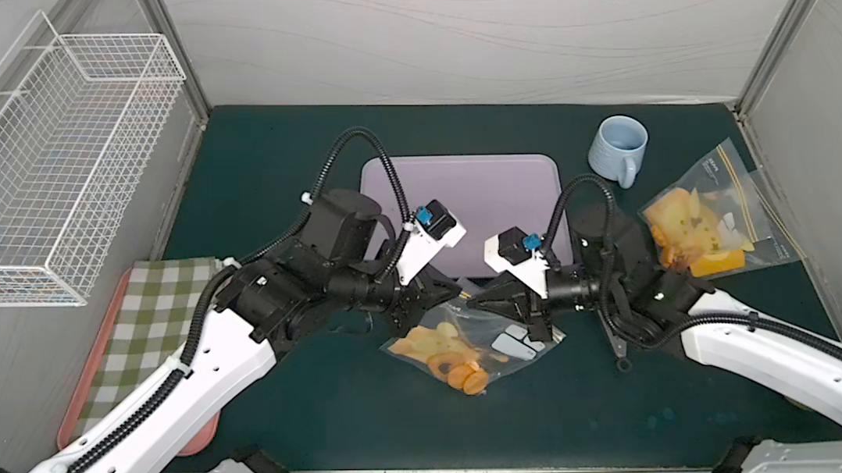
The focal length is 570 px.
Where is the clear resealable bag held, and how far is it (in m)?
(744, 229), 0.853 m
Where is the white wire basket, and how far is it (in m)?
(26, 194), 0.698 m
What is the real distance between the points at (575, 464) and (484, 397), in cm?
15.5
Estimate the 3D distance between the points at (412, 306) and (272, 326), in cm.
16.7
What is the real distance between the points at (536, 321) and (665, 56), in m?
0.709
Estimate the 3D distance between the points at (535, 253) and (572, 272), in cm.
6.6
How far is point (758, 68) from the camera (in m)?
1.188
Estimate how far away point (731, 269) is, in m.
0.956
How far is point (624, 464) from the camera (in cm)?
79.9
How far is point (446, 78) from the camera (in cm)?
120.5
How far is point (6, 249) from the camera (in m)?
0.649
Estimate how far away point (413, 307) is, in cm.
61.3
